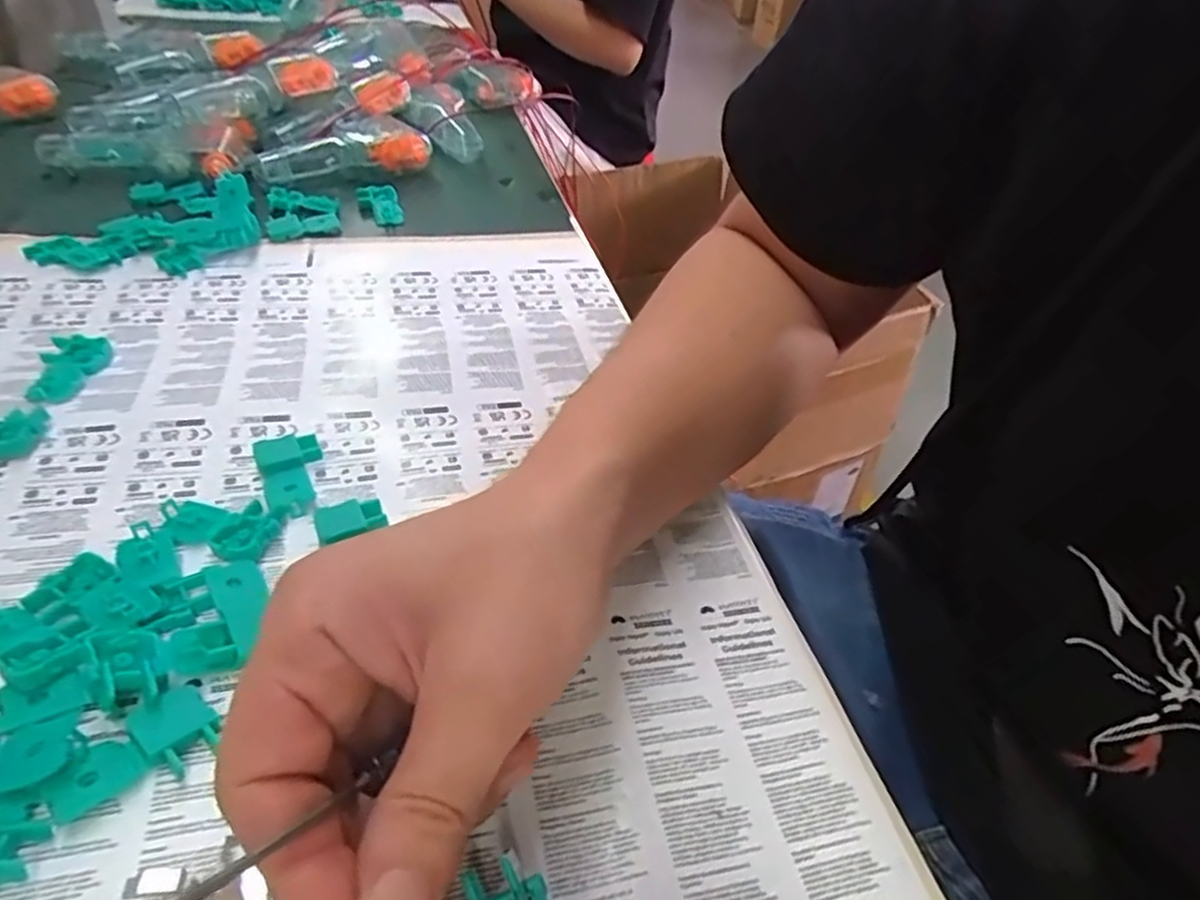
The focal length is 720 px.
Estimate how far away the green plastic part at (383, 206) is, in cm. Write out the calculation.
Opposite edges: (358, 206), (401, 206)
Real size ≈ 3.0 cm
Size in pixels = 401 - 358 = 43 px
Distance = focal length * real size / size in pixels = 720 * 3.0 / 43 = 50.2 cm
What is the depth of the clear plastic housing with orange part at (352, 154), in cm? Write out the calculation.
Opposite edges: (250, 164), (433, 148)
Real size ≈ 13.3 cm
Size in pixels = sqrt((433 - 250)^2 + (164 - 148)^2) = 184 px
Distance = focal length * real size / size in pixels = 720 * 13.3 / 184 = 52.0 cm
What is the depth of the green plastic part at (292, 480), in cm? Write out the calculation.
Opposite edges: (292, 434), (292, 517)
Real size ≈ 3.4 cm
Size in pixels = 517 - 434 = 83 px
Distance = focal length * real size / size in pixels = 720 * 3.4 / 83 = 29.5 cm
